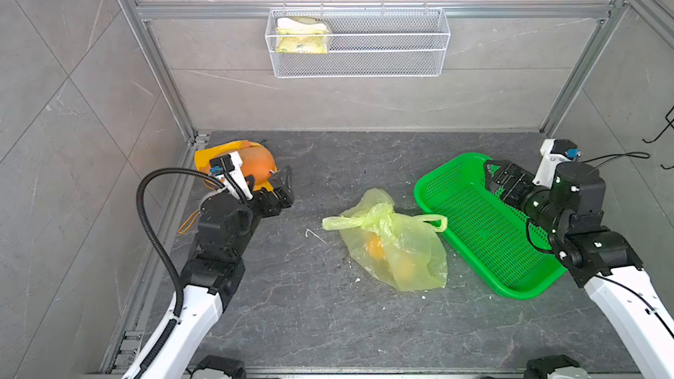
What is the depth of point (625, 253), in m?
0.512
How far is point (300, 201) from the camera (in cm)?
106.1
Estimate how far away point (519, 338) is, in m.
0.832
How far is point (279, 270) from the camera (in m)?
0.930
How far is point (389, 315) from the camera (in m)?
0.864
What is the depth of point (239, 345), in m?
0.822
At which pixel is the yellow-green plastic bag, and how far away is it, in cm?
(407, 252), 78.4 cm
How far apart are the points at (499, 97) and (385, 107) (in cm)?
35.5
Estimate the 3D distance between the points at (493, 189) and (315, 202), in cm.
52.3
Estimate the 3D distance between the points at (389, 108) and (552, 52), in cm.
48.6
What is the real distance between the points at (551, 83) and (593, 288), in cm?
79.2
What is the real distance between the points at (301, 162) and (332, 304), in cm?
45.5
